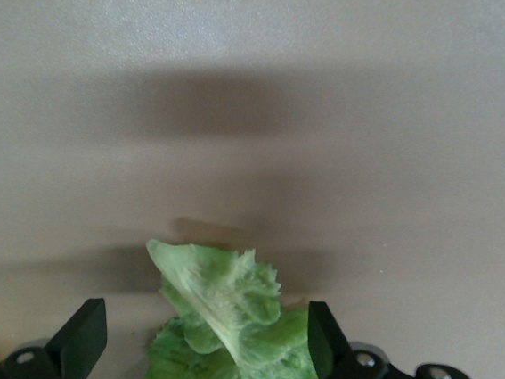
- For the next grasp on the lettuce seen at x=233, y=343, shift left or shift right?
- right
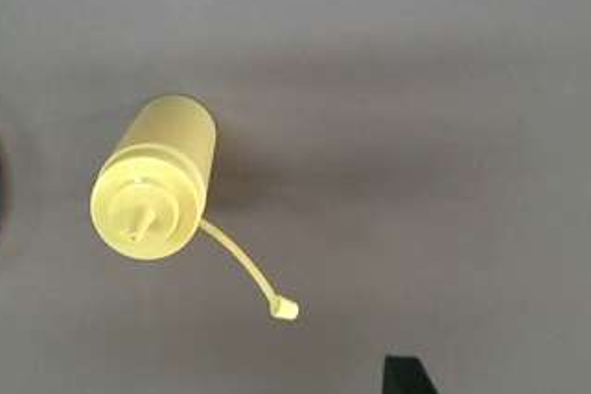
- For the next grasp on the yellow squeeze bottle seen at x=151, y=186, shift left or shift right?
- left
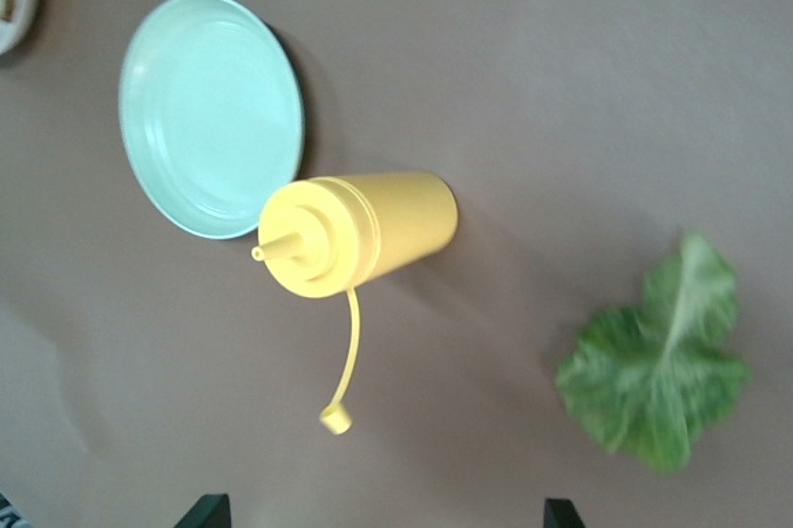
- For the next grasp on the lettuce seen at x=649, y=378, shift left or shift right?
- right
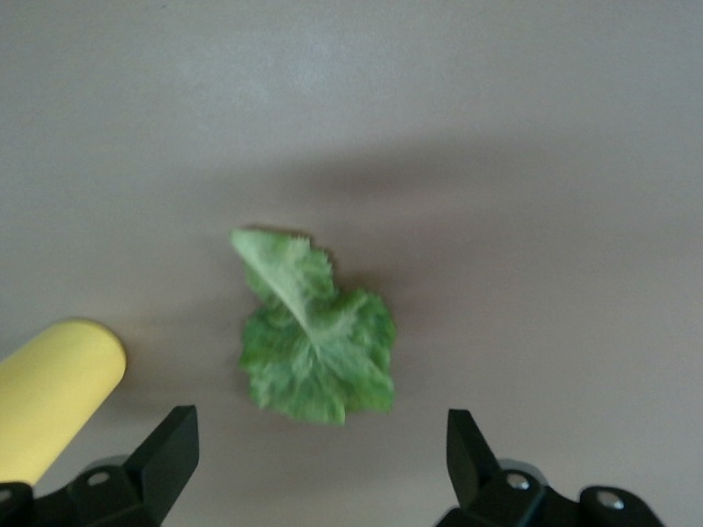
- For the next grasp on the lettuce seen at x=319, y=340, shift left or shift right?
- left
